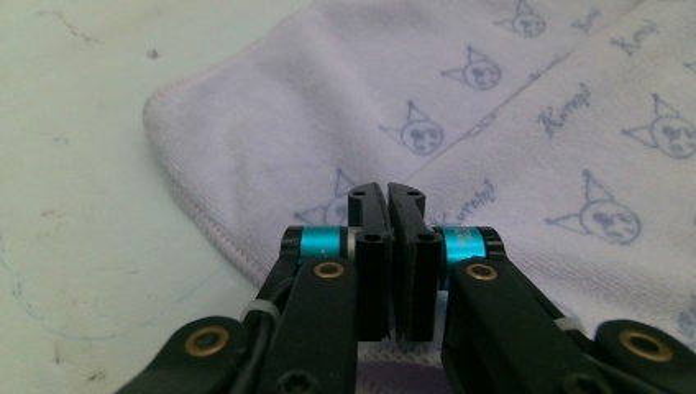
1. The point at (56, 192) closer than 4 inches to the lens?
no
2. Which of these is closer to the viewer: the point at (137, 284) or the point at (558, 76)? Answer in a sentence.
The point at (137, 284) is nearer the lens.
3. How far off is the point at (54, 183) from the point at (558, 76)? Tell me briefly.
Close to 9.1 inches.
4. How far away does the point at (273, 186) sit from the point where this was shot? Answer in a sentence.
The camera is 5.6 inches from the point at (273, 186).
5. Relative to the camera, is the point at (414, 84) nearer than the point at (54, 183)?
no
